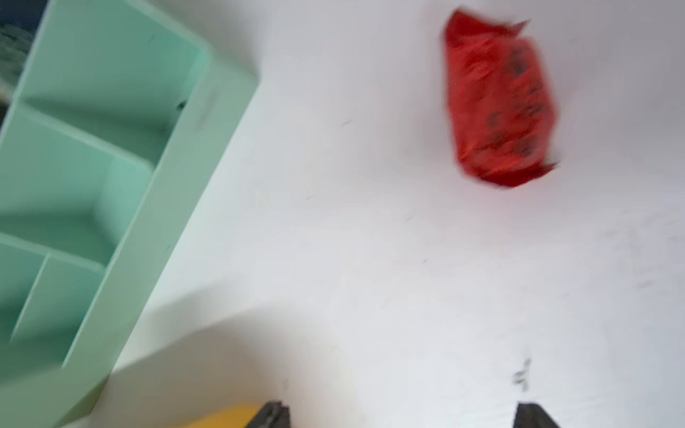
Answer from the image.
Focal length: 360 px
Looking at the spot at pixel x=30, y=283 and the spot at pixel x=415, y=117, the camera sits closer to the spot at pixel x=415, y=117.
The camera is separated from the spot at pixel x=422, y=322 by 0.210 m.
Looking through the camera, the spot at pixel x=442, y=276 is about 0.205 m away.
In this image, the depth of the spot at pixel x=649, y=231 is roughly 0.158 m.
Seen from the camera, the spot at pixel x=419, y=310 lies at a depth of 0.211 m.
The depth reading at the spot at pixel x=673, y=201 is 0.154 m.
